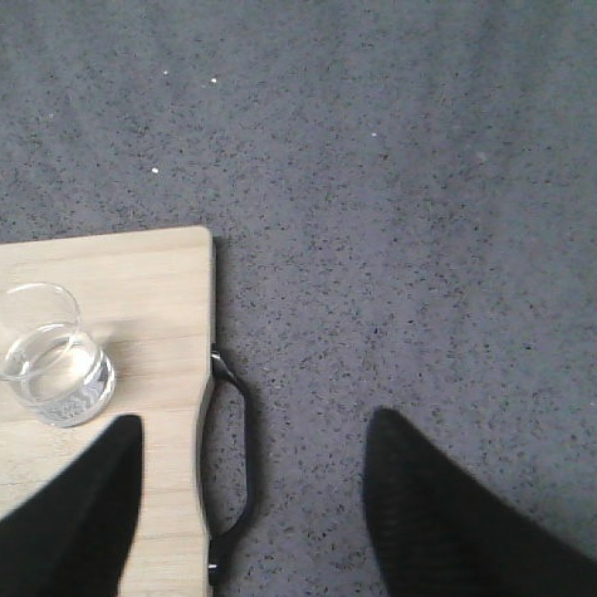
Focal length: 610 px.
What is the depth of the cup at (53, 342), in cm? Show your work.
True span ≈ 4.4 cm
Edges: (15, 391), (79, 310)
Span in pixels = sqrt((79 - 15)^2 + (391 - 310)^2) = 103 px
Distance = focal length * true span / span in pixels = 610 * 4.4 / 103 = 26.1 cm
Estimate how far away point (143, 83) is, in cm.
49.2
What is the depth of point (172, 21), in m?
0.539
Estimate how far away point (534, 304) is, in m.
0.339
